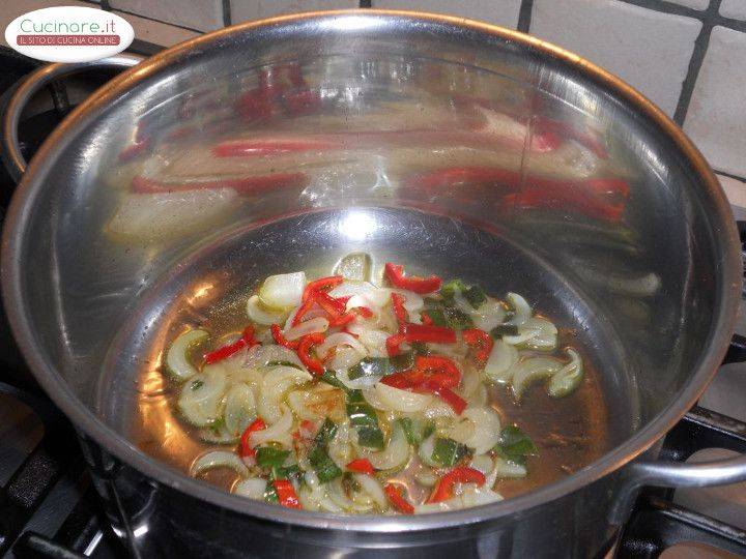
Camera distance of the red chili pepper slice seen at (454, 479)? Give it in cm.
I'd say 42.6 centimeters.
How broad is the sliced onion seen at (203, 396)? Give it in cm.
roughly 1.5 centimeters
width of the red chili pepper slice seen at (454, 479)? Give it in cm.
Probably around 0.8 centimeters.
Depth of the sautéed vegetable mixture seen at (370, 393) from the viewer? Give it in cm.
Roughly 45.2 centimeters from the viewpoint.
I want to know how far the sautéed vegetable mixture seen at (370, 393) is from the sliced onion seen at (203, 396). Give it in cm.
Estimated: 5.9 centimeters.
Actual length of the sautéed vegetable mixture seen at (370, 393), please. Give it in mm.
close to 144 millimeters
